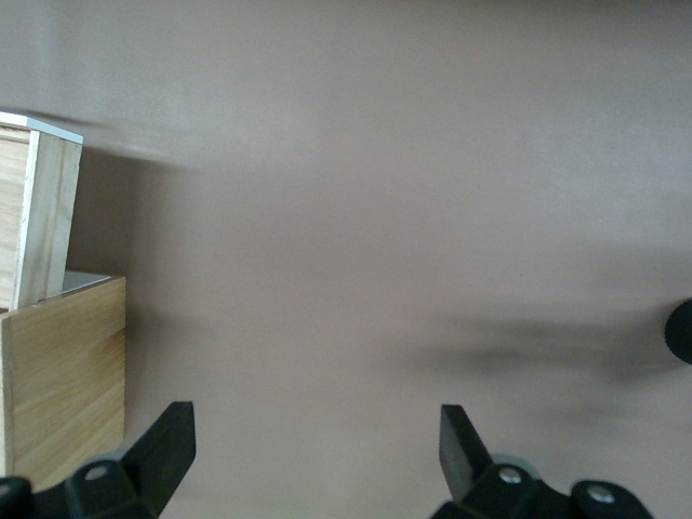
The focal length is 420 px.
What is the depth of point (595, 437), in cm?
59.5
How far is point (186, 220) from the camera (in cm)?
56.7
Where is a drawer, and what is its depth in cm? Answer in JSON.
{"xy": [38, 205], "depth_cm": 41.5}
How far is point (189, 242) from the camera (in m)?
0.572
